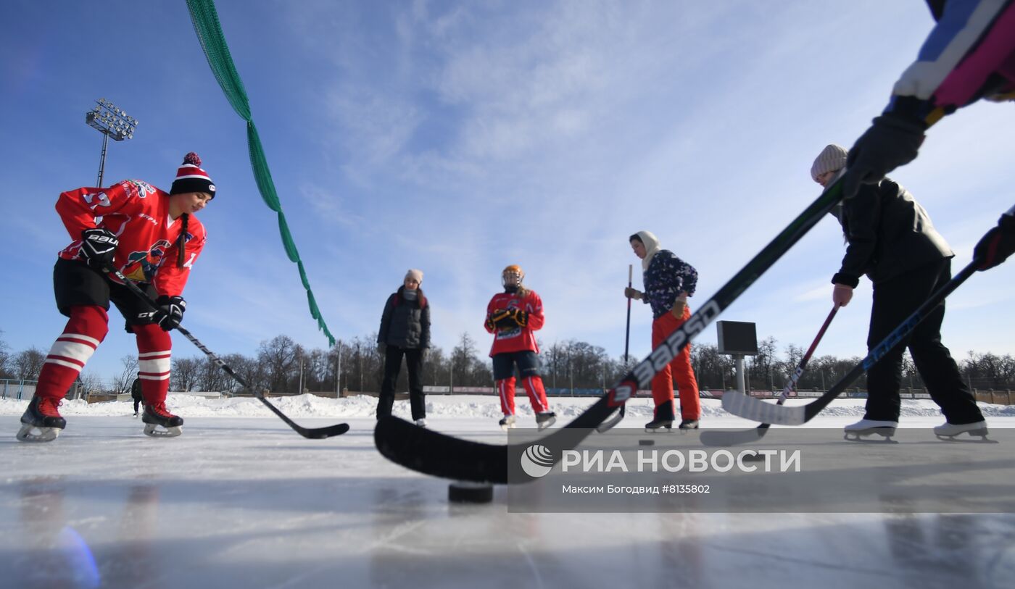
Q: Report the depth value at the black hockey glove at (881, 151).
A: approx. 1381 millimeters
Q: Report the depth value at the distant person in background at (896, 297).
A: approx. 2746 millimeters
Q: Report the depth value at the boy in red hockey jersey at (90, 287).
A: approx. 2617 millimeters
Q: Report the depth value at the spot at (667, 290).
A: approx. 3537 millimeters
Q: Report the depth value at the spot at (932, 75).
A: approx. 1325 millimeters
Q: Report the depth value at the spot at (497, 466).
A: approx. 1410 millimeters
